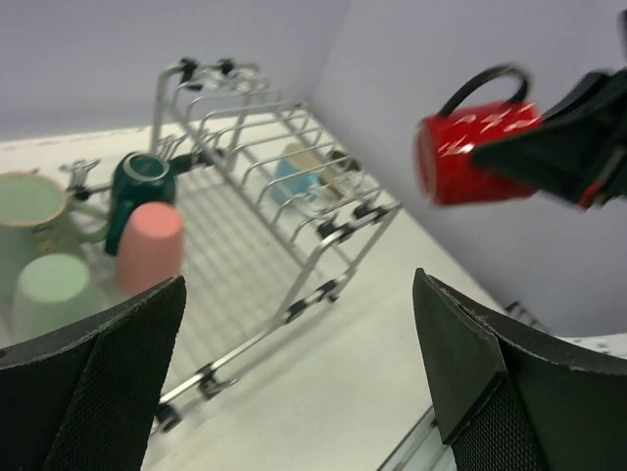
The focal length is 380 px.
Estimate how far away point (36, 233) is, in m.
0.359
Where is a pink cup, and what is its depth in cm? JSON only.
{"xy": [151, 240], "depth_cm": 40.3}
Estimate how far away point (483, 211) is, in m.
0.828
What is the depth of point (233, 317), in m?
0.546
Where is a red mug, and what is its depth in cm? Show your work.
Position in the image: (447, 134)
Edge pixels: (415, 141), (521, 131)
Size in the image = sqrt((521 - 415)^2 + (141 - 131)^2) = 106 px
Real size: about 8.7 cm
Distance from the camera = focal length * real size / size in the image = 380 * 8.7 / 106 = 31.2 cm
